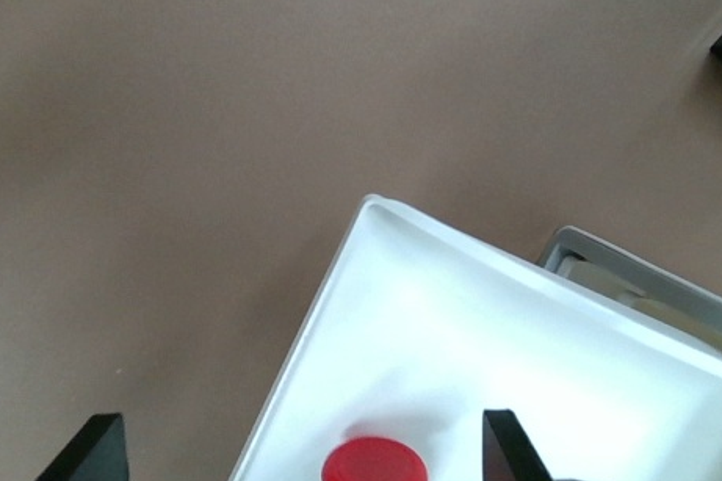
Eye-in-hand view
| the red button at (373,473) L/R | Right. |
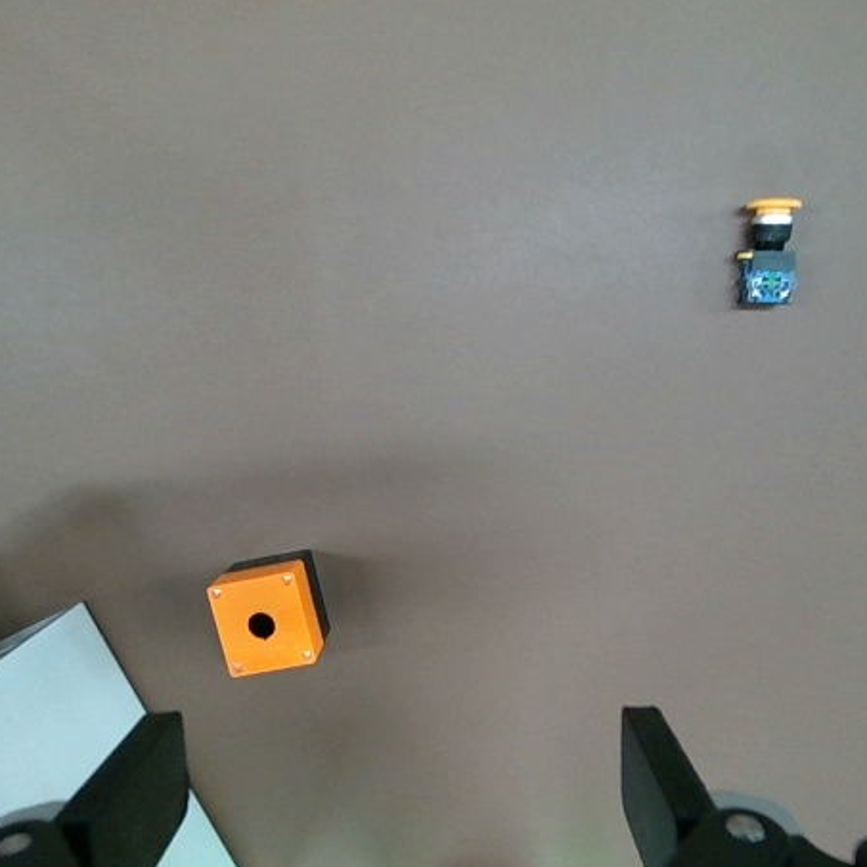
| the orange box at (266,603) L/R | Left. |
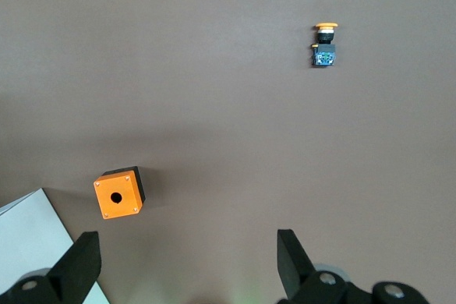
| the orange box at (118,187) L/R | Left. |
